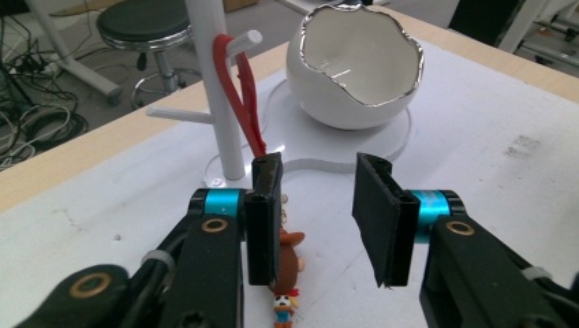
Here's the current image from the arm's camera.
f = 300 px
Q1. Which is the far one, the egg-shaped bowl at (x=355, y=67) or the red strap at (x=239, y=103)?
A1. The egg-shaped bowl

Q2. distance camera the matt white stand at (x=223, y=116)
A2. About 21.9 centimeters

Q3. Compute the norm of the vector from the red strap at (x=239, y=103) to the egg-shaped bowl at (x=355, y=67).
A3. About 19.1 centimeters

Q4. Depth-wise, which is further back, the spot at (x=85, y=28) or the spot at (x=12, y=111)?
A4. The spot at (x=85, y=28)

